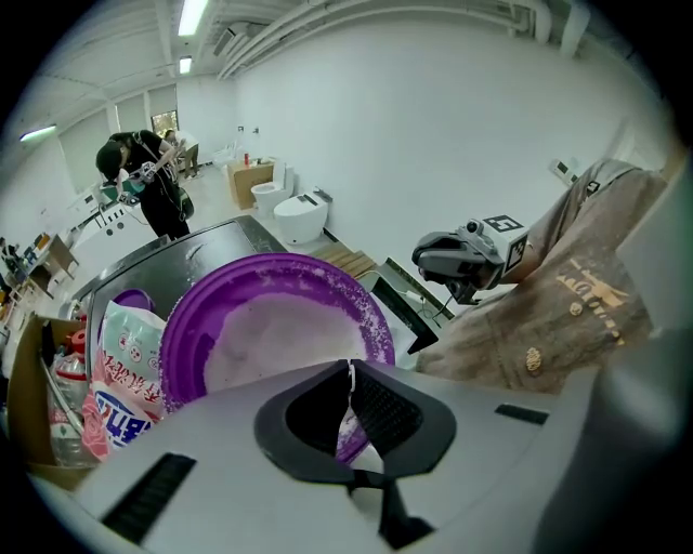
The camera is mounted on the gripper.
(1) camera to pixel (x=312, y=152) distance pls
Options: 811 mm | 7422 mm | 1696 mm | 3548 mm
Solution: 1696 mm
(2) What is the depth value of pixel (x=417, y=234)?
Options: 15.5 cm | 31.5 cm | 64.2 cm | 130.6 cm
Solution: 130.6 cm
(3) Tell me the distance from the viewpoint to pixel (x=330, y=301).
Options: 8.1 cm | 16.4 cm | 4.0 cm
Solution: 16.4 cm
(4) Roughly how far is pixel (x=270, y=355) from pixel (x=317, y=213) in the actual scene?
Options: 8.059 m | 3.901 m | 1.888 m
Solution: 1.888 m
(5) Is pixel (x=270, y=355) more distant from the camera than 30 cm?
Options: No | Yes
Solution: No
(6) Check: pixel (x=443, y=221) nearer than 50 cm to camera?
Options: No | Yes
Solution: No
